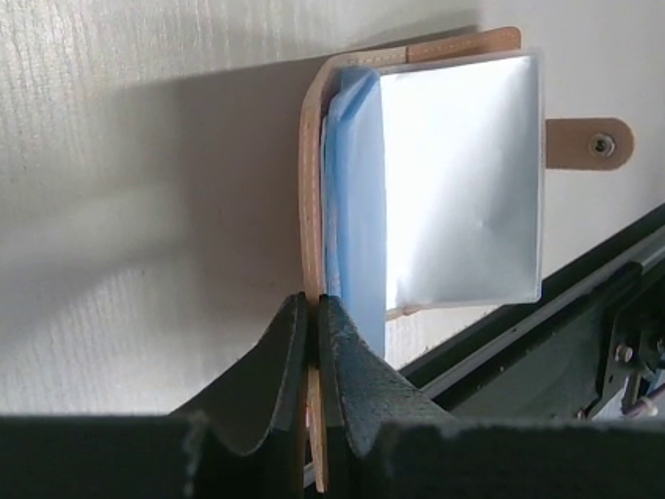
**Question:** Could you estimate how far pixel column 207, row 318 is from the camera (cm)? Round it.
**Answer:** Approx. 18 centimeters.

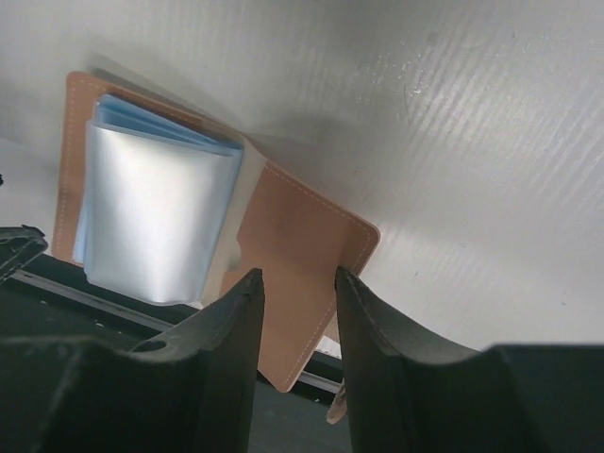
**Question:** Could you estimate how far pixel column 389, row 260 is from the camera (cm)? Round it.
**Answer:** Approx. 19 centimeters.

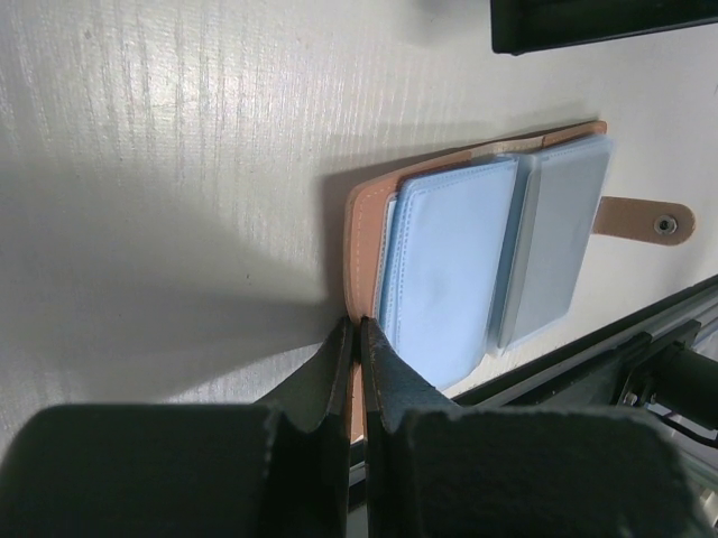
**Question:** Could you estimate how far pixel column 173, row 210 is from the camera (cm)? Round it.
**Answer:** Approx. 10 centimeters.

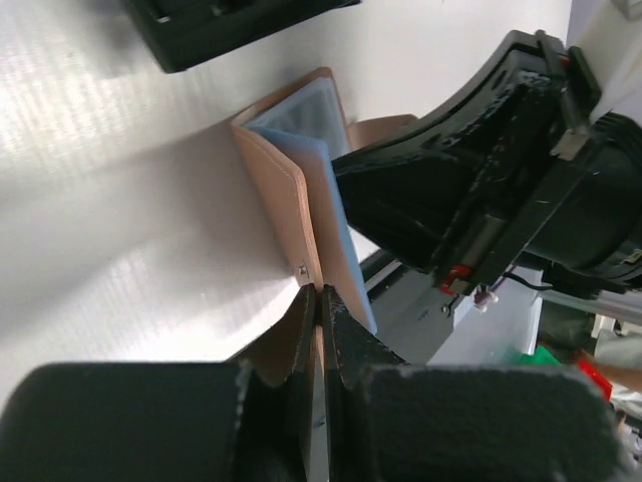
**Question:** Could you estimate how far pixel column 564, row 145 is from the camera (cm)? Round it.
**Answer:** Approx. 12 centimeters.

